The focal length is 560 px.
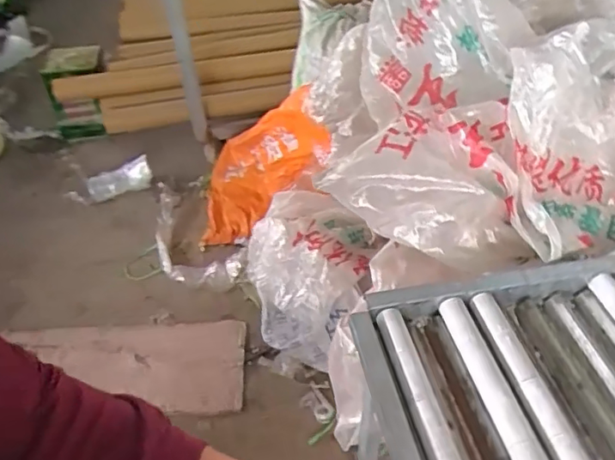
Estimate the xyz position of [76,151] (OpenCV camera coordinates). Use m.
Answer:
(-0.891, -0.304, 2.179)

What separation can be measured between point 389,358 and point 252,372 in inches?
31.90

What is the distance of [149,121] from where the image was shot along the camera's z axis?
2029mm

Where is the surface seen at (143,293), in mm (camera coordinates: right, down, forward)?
(-524, 201, 1797)

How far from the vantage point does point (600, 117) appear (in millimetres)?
1049

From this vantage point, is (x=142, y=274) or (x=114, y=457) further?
(x=142, y=274)

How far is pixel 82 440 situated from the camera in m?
0.369

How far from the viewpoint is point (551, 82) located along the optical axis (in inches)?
40.10

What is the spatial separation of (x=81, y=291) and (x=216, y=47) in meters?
1.002

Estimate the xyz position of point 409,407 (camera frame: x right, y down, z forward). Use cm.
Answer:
(13.8, 24.0, 76.4)

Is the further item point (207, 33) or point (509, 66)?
point (207, 33)

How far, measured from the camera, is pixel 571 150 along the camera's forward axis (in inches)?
40.97

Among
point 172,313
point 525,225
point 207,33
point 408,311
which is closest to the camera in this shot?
point 408,311

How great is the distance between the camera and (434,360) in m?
0.846

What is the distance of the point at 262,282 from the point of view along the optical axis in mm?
1453

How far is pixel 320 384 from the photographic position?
153.0cm

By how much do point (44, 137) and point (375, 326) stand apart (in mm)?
1799

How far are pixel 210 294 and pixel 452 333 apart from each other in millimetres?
1032

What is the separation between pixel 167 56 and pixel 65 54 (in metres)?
0.401

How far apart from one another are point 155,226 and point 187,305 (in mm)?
326

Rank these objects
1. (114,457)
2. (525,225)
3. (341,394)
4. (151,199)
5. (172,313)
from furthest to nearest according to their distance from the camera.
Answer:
(151,199) → (172,313) → (341,394) → (525,225) → (114,457)

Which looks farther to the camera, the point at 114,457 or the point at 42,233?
the point at 42,233

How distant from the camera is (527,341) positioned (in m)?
0.875
